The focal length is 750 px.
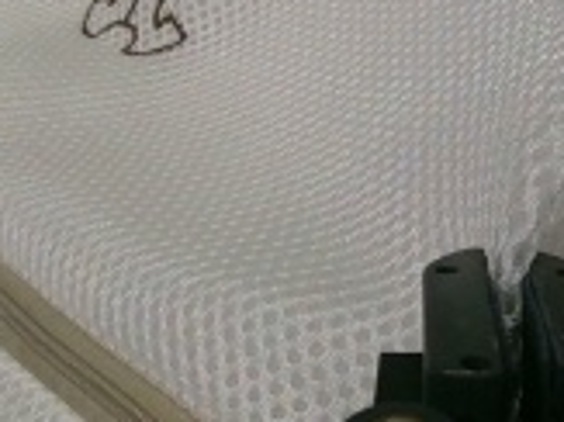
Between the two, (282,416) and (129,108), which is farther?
(129,108)

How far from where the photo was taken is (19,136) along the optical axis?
0.233 meters

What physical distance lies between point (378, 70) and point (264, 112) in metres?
0.033

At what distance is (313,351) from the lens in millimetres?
132

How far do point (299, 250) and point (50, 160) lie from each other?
0.281 ft

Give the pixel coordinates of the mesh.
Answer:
(306,133)

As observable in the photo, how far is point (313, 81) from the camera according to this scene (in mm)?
201

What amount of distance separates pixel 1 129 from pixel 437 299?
0.584 ft

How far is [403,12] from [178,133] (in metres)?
0.067

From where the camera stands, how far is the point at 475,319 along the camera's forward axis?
0.087 metres

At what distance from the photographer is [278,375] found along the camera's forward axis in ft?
0.434

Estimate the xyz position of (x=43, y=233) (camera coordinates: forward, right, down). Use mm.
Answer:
(200, -57, 6)

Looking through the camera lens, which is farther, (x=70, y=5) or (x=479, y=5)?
(x=70, y=5)

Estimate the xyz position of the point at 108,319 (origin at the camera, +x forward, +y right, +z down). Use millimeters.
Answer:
(171, -36, 24)

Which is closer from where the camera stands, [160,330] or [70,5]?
[160,330]

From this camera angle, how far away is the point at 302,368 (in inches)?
5.14

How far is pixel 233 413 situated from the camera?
0.134 metres

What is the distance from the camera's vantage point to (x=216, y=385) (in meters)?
0.139
